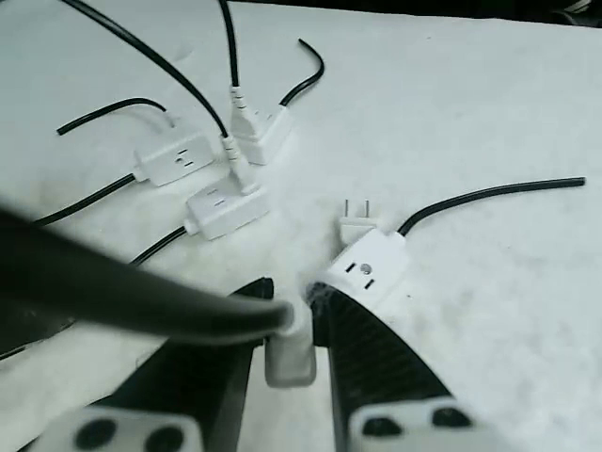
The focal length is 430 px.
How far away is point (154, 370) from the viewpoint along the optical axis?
91 millimetres

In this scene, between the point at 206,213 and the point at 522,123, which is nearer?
the point at 206,213

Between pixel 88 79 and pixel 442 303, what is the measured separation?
0.413m

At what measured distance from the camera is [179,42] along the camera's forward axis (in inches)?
18.10

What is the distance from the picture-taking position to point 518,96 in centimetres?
31.5

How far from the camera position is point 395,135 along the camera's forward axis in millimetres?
309

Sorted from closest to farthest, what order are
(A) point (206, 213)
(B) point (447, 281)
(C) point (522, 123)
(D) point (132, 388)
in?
(D) point (132, 388) → (B) point (447, 281) → (A) point (206, 213) → (C) point (522, 123)

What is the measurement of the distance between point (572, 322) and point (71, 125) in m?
0.409

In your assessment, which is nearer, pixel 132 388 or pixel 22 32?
pixel 132 388

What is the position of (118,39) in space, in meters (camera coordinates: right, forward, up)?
(-0.205, 0.495, 0.208)

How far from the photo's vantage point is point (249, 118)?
283 mm

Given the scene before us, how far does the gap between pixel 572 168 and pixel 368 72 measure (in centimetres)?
17.4

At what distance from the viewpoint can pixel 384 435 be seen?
0.075m

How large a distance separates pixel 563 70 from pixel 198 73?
1.025ft

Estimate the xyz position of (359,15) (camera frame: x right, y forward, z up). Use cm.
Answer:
(6.4, 42.9, 20.4)

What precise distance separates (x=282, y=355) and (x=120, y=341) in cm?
15.3

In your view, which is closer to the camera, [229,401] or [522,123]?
[229,401]

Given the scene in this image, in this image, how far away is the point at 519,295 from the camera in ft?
0.715

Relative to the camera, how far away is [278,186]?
0.294 m

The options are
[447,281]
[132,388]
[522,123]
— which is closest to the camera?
[132,388]

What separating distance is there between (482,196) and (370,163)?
7.5 centimetres

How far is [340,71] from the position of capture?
14.63 inches

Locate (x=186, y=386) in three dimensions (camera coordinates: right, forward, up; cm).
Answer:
(-2.2, 8.7, -3.4)
